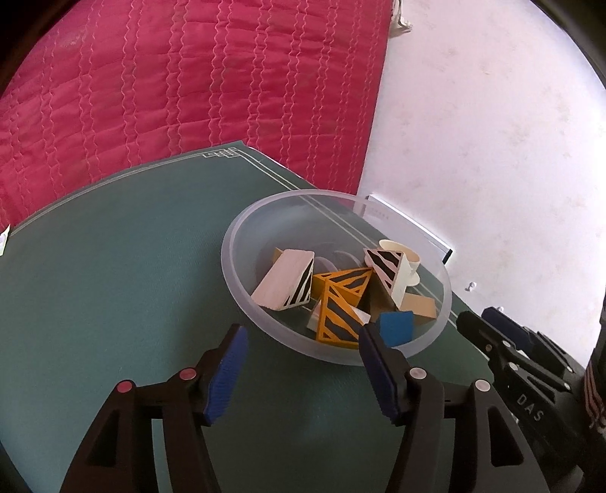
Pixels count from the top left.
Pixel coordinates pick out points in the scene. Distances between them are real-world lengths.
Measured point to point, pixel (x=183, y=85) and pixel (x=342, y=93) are 46.5 centimetres apart.
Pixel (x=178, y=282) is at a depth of 20.2 centimetres.
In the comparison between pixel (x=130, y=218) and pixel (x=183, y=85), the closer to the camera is pixel (x=130, y=218).
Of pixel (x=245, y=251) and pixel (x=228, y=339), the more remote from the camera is pixel (x=245, y=251).
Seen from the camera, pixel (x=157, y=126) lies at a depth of 36.1 centimetres.
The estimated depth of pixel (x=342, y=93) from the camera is 56.9 centimetres.
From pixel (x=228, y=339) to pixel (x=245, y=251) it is 12.7 centimetres.
